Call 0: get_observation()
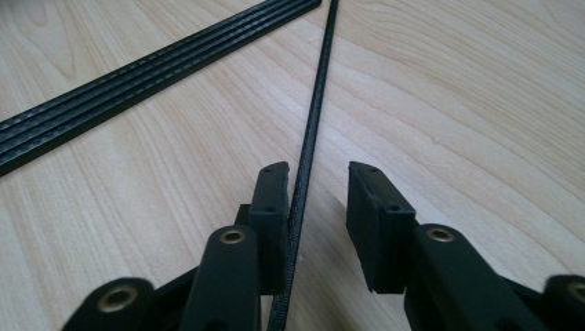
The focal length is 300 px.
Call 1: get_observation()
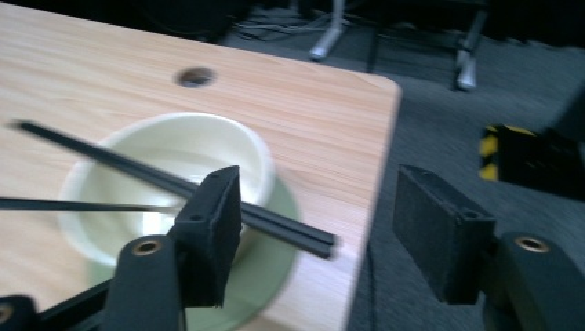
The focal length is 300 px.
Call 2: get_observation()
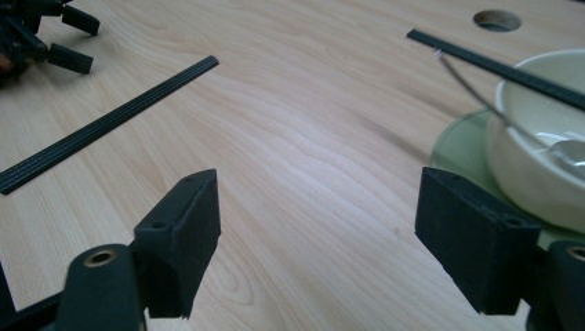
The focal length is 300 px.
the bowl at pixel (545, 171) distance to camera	6 inches
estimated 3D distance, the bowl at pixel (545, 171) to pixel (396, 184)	4 inches
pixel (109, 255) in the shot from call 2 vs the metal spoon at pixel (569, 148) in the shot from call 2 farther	the metal spoon at pixel (569, 148) in the shot from call 2
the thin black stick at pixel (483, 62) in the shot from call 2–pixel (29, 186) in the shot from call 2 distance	15 inches
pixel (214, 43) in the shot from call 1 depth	68 inches
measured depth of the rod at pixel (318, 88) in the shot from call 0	5 inches
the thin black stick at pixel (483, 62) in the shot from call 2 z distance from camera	8 inches
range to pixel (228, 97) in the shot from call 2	12 inches
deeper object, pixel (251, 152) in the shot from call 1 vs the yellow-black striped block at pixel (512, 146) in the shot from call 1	the yellow-black striped block at pixel (512, 146) in the shot from call 1
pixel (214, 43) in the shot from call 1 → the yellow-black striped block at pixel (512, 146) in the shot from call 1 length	62 inches
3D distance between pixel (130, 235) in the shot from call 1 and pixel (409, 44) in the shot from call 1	75 inches
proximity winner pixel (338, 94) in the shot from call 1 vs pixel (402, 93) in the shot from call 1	pixel (338, 94) in the shot from call 1
